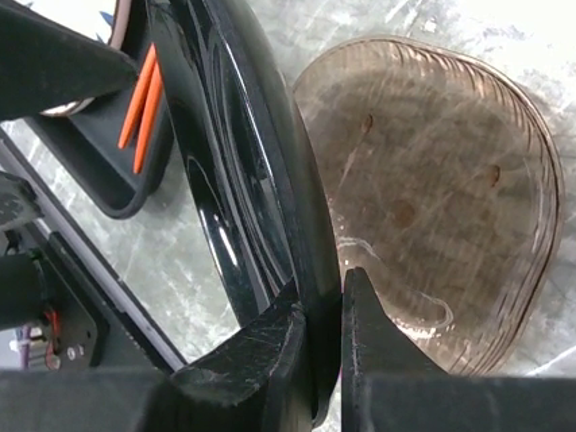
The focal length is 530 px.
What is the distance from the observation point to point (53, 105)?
251mm

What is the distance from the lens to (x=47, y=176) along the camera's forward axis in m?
0.491

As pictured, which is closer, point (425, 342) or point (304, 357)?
point (304, 357)

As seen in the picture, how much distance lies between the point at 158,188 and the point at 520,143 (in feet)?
0.816

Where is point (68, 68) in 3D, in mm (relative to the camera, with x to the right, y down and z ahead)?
(-93, -63, 237)

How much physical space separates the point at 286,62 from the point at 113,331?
259mm

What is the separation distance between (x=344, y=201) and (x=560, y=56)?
11.6 centimetres

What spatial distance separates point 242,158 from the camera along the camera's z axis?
17.7 centimetres

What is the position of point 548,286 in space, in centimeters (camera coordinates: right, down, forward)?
(9.9, 2.7, 19.2)

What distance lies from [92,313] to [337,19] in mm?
306

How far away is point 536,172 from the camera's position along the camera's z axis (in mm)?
192

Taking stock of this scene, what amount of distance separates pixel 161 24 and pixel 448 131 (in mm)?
118

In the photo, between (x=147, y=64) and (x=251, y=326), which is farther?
(x=147, y=64)

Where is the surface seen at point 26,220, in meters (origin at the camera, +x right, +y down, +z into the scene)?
(-0.077, 0.001, 0.167)

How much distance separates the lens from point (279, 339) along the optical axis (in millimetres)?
93

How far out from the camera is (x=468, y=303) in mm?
216

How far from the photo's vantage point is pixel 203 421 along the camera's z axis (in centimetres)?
4.3

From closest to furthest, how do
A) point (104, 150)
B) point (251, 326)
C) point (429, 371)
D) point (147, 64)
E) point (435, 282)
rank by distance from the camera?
point (429, 371)
point (251, 326)
point (435, 282)
point (147, 64)
point (104, 150)

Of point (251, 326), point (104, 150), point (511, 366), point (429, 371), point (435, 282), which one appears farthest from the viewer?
point (104, 150)

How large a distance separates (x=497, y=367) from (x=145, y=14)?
0.311 metres

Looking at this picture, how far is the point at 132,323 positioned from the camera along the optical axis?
0.417 meters

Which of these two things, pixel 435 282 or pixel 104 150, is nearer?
pixel 435 282

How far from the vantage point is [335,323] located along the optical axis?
113 millimetres
